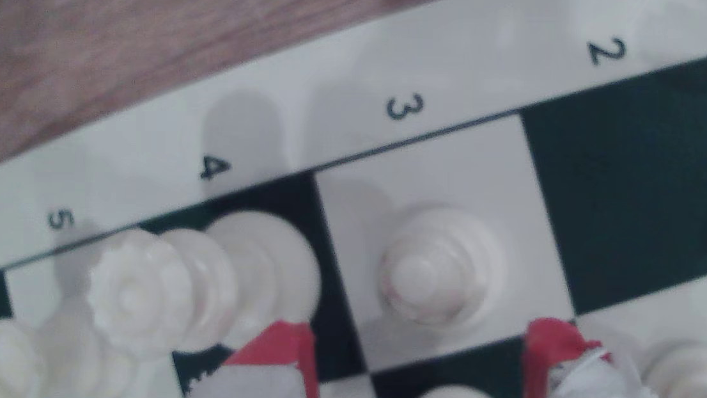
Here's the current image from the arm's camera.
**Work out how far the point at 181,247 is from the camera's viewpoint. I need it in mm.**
108 millimetres

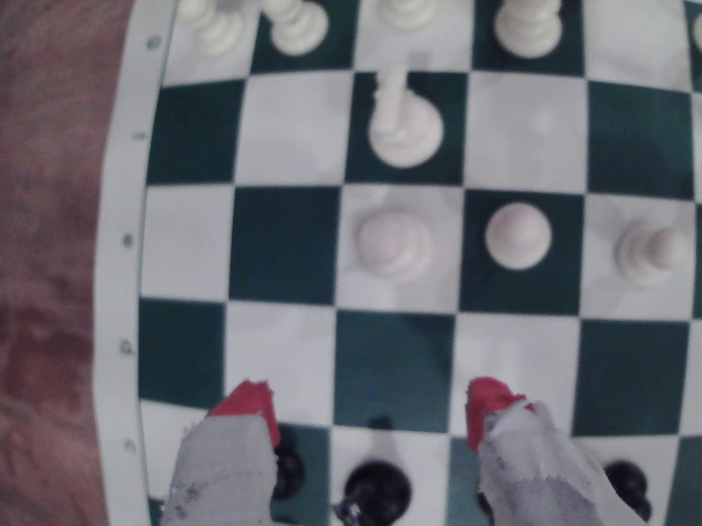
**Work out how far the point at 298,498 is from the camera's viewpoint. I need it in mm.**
182 millimetres

